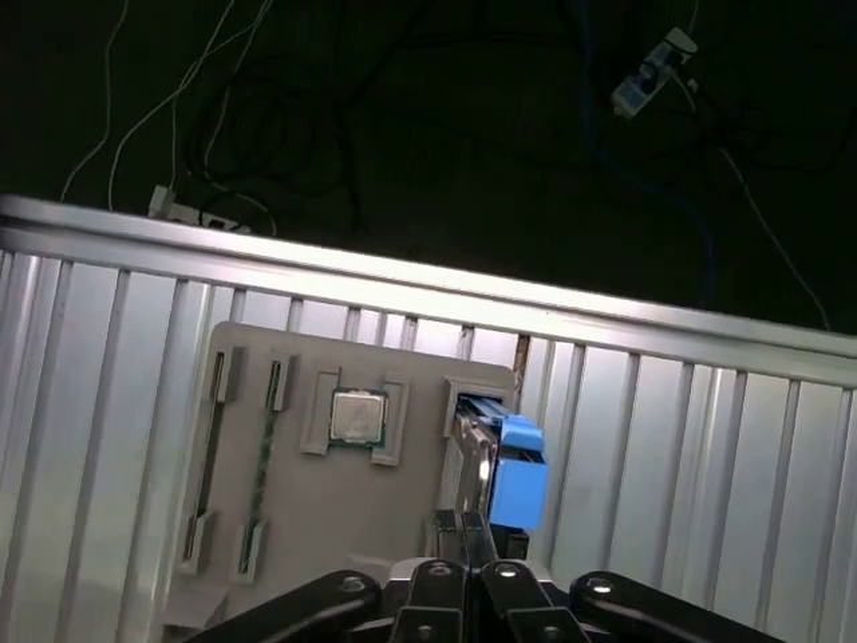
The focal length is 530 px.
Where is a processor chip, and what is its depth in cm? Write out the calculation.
Location: (358, 414)
Opposite edges: (356, 443), (360, 390)
Span in the image = √((360 - 356)² + (443 - 390)²) = 53 px
Actual span ≈ 3.5 cm
Depth = focal length × actual span / span in the image = 530 × 3.5 / 53 = 35.0 cm
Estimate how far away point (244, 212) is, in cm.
119.7
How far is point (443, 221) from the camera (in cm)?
121.0
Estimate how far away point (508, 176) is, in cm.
121.8
